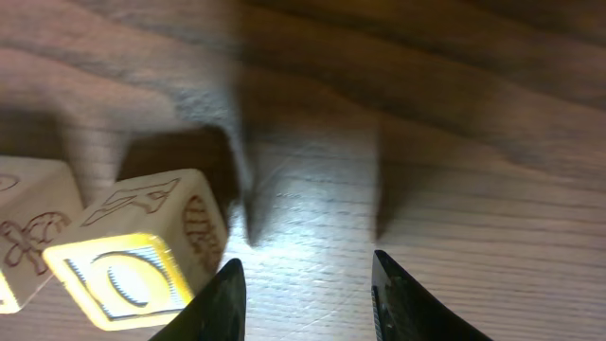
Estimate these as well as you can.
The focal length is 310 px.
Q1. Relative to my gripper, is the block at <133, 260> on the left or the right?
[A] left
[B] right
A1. A

